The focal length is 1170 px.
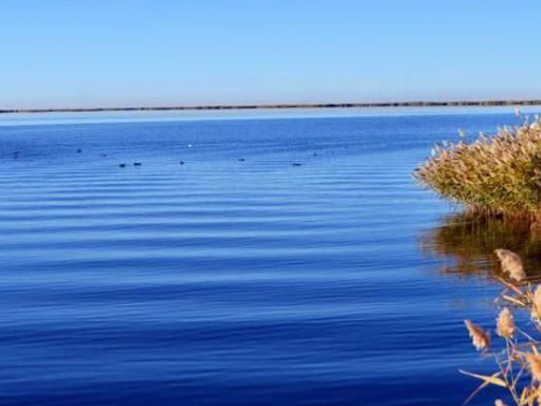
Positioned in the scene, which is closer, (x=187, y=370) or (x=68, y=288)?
(x=187, y=370)

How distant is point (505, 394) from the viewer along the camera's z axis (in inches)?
451

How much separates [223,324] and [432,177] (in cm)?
1451

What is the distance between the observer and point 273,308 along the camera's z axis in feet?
53.2

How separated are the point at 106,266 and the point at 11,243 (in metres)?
4.89

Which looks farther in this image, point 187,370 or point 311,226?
point 311,226

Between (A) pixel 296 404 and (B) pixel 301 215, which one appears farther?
(B) pixel 301 215

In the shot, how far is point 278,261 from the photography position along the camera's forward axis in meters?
21.2

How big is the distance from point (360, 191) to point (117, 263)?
62.9 ft

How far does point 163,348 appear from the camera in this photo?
13.7 meters

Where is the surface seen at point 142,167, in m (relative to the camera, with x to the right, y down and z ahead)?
(-6.48, -1.81, 58.99)

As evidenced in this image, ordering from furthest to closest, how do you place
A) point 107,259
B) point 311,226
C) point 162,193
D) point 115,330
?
point 162,193 > point 311,226 > point 107,259 > point 115,330

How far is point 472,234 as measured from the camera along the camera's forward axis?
25594 millimetres

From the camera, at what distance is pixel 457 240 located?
80.9 ft

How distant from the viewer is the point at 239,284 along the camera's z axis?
730 inches

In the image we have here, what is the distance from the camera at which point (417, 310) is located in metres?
16.0

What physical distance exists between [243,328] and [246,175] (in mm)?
34768

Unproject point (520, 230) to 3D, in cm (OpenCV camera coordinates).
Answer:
(548, 60, 2574)

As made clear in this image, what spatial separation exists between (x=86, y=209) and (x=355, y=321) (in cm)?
1911

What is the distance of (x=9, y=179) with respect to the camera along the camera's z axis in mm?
49478

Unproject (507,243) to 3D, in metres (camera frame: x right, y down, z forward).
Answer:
(4.81, 0.82, 23.83)

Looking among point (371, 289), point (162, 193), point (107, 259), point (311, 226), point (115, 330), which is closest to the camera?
point (115, 330)

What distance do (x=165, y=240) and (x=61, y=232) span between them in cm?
329
